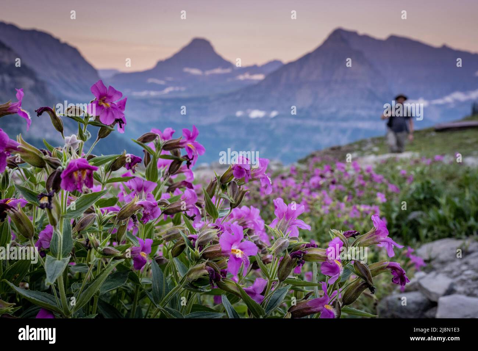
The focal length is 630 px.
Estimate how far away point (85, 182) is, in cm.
113.7
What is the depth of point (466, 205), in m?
3.811
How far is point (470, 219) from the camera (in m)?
3.729
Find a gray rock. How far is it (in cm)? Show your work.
Pixel: (406, 310)
Edges: (377, 308), (433, 303)
Size in the image = sqrt((433 - 377)^2 + (308 - 303)^2) = 56 px
Actual size ≈ 27.0 cm
Depth = focal length * actual size / size in the image = 630 * 27.0 / 56 = 303.8 cm
